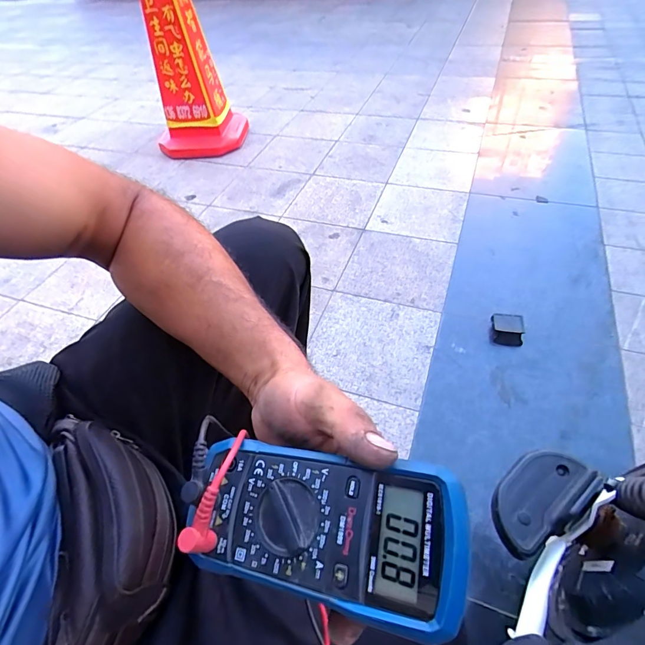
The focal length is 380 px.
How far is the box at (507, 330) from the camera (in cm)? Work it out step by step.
Opposite edges: (490, 330), (524, 330)
Real span ≈ 8.3 cm
Apparent span = 524 - 490 = 34 px
Depth = focal length × real span / apparent span = 380 × 8.3 / 34 = 92.8 cm
